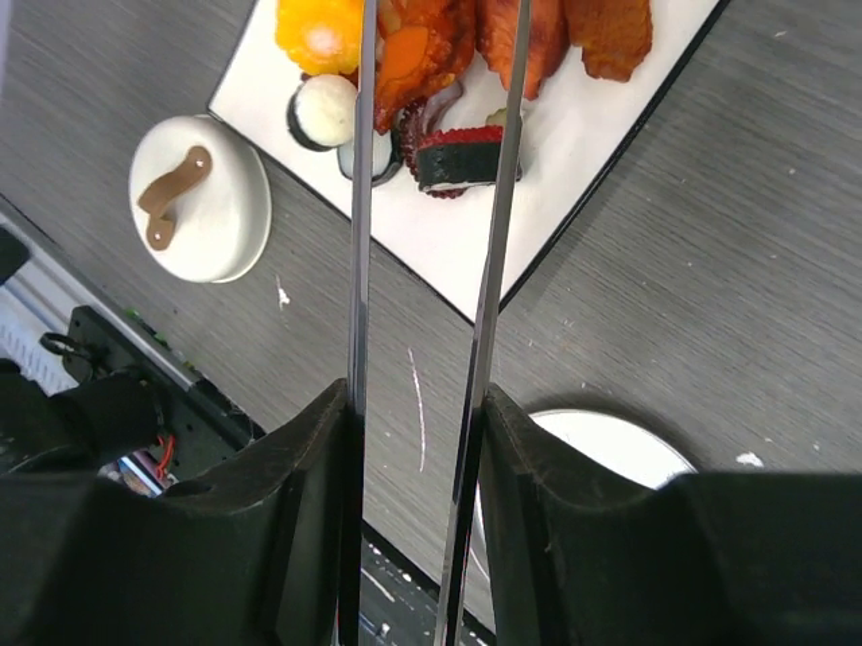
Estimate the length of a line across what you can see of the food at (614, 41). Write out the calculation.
Physical size ~ 3.2 cm
Opposite edges: (570, 41), (651, 41)
Apparent size = 651 - 570 = 81 px
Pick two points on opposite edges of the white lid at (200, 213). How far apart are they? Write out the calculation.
Physical size ~ 10.3 cm
Opposite edges: (200, 116), (200, 281)
Apparent size = 281 - 116 = 165 px
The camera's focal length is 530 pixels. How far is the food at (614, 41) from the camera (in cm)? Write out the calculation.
Distance = focal length * physical size / apparent size = 530 * 3.2 / 81 = 20.9 cm
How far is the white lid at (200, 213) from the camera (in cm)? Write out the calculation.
Distance = focal length * physical size / apparent size = 530 * 10.3 / 165 = 33.1 cm
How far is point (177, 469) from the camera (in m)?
0.427
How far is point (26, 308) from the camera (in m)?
0.484
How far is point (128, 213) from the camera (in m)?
0.397
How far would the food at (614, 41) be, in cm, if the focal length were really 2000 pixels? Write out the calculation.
Distance = focal length * physical size / apparent size = 2000 * 3.2 / 81 = 79.0 cm
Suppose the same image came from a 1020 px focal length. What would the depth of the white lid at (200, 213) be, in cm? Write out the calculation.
Distance = focal length * physical size / apparent size = 1020 * 10.3 / 165 = 63.7 cm
